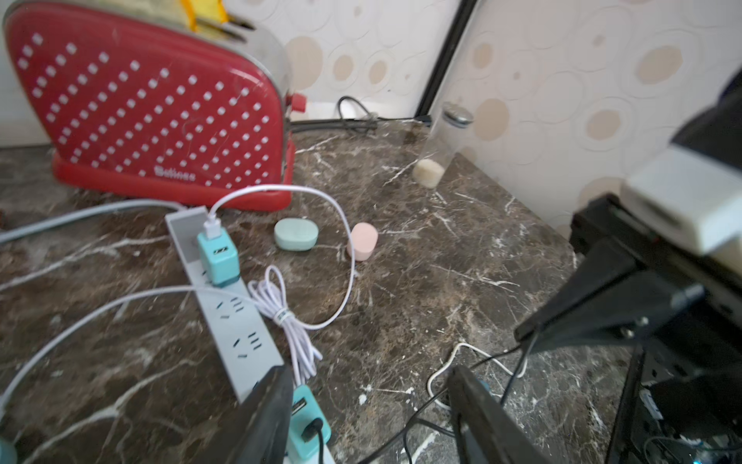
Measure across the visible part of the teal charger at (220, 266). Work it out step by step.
Physical size ≈ 4.7 cm
Opposite edges: (214, 238), (225, 285)
Size in the image = sqrt((225 - 214)^2 + (285 - 238)^2) = 48 px
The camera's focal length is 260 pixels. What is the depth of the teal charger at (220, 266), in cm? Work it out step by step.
Depth = focal length * physical size / size in the image = 260 * 4.7 / 48 = 25.5 cm
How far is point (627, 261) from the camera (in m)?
0.15
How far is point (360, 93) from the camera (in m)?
0.72
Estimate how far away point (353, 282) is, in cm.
36.4
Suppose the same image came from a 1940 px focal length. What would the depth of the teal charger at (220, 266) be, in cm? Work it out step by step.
Depth = focal length * physical size / size in the image = 1940 * 4.7 / 48 = 190.0 cm
